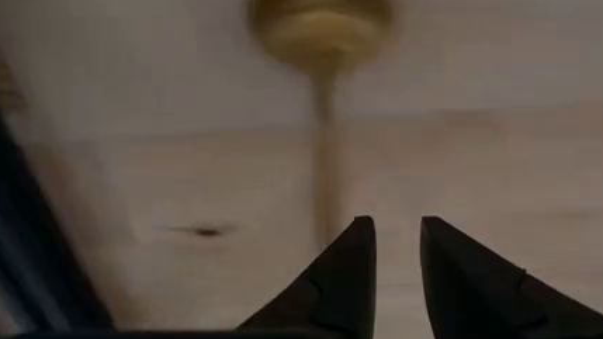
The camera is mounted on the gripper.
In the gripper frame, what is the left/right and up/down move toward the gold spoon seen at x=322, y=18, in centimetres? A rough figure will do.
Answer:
2 centimetres left; 5 centimetres up
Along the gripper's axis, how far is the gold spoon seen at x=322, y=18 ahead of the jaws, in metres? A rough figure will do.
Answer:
0.05 metres
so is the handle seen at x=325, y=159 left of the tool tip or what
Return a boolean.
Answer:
true
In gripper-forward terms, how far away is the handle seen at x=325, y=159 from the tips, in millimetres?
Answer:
65 millimetres
